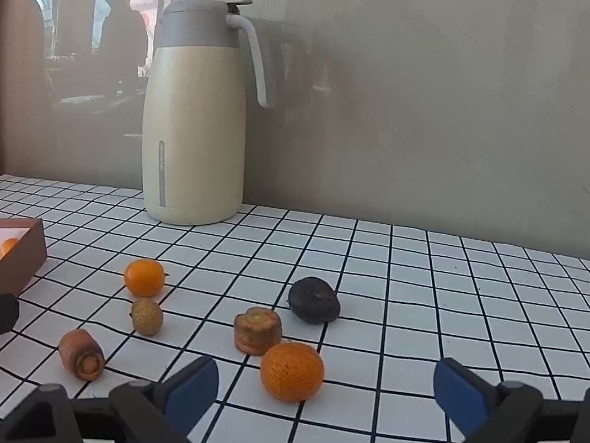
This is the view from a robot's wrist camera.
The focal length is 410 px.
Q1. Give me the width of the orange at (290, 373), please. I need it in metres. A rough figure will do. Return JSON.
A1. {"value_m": 0.04}

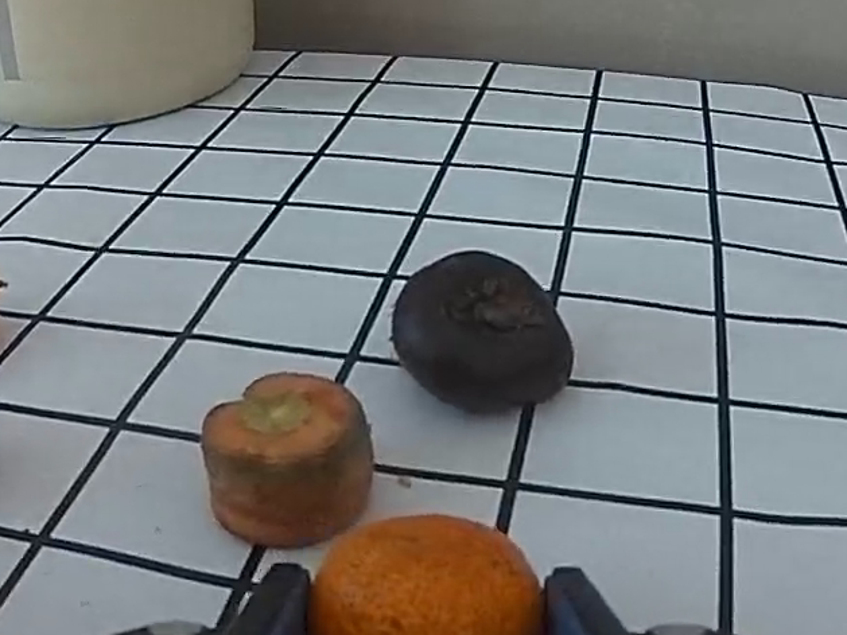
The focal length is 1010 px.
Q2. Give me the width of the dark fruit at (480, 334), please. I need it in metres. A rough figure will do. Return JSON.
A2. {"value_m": 0.04}

